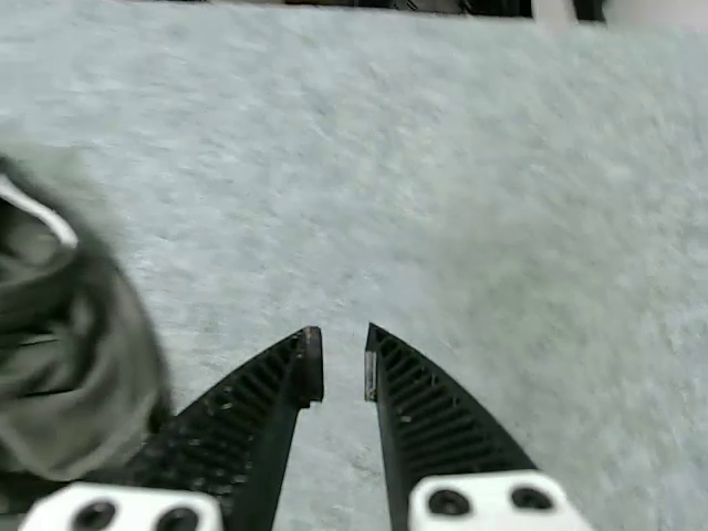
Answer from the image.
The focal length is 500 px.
Input: Need depth of pixel (550, 90) from the camera. I need it in centimetres. A rough figure will do.
Output: 33 cm.
Input: Looking at this photo, would you say pixel (335, 500) is nearer to the camera than pixel (97, 82)?
Output: Yes.
Input: Compared with pixel (470, 408), is pixel (677, 488) farther from the camera?
Output: Yes.
